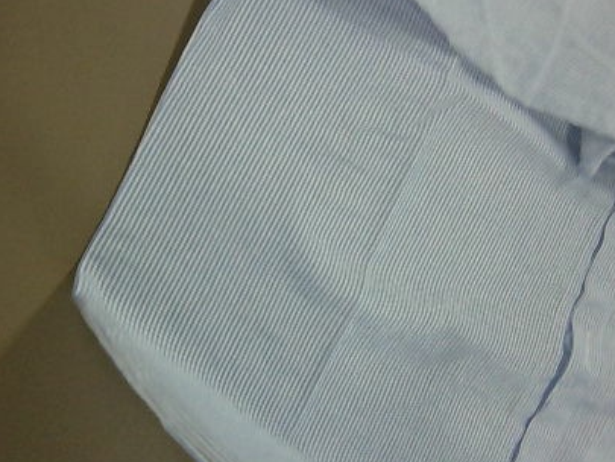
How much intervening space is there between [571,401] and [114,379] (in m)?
0.257

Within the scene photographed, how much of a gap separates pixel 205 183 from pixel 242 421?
111mm

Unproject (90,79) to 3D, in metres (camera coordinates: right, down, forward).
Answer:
(-0.091, -0.064, 0.290)

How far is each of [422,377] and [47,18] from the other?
249 mm

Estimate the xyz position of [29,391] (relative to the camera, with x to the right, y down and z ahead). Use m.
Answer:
(-0.118, 0.068, 0.291)

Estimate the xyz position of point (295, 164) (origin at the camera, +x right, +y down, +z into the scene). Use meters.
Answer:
(-0.006, -0.031, 0.331)

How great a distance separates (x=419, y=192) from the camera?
36.2cm

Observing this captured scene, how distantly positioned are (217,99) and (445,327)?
16.5cm

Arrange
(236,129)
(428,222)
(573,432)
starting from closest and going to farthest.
1. (236,129)
2. (428,222)
3. (573,432)

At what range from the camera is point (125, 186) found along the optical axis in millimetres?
298

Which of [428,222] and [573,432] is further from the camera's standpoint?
[573,432]

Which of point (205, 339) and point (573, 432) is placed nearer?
point (205, 339)

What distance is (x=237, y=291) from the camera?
0.325 m

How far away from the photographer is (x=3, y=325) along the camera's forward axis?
0.933 ft

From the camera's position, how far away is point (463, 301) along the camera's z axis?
1.238 ft

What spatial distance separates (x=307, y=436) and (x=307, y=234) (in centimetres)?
9.8

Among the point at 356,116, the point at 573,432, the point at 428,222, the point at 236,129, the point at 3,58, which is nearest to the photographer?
the point at 3,58

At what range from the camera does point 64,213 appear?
290mm

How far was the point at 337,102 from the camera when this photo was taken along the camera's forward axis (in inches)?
13.32

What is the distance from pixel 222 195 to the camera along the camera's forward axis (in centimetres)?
31.7

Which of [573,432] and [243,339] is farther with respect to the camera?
[573,432]

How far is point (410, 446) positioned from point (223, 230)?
0.501 ft

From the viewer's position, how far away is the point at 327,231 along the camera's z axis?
0.338 m
